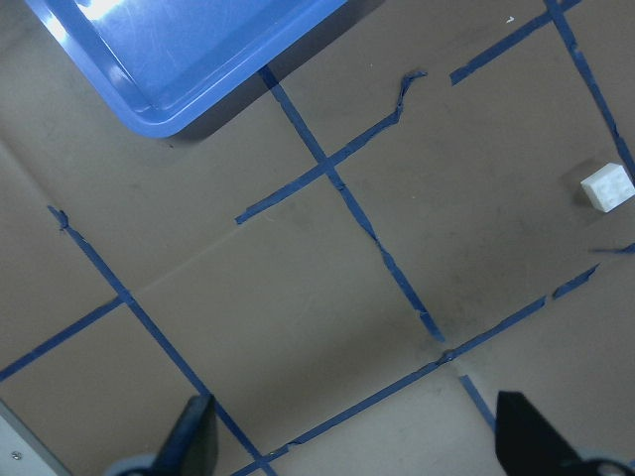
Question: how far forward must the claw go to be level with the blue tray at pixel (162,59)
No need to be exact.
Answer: ~27 cm.

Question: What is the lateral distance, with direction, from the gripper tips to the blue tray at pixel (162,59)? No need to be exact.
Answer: Left 15 cm.

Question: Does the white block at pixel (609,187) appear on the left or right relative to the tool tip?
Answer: Right.

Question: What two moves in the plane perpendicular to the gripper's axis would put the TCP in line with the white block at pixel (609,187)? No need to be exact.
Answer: Right 25 cm, then up 7 cm.

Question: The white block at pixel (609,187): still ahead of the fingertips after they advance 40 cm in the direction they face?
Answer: No.

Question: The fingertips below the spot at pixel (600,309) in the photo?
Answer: Yes.

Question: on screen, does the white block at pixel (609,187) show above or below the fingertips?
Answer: Above.

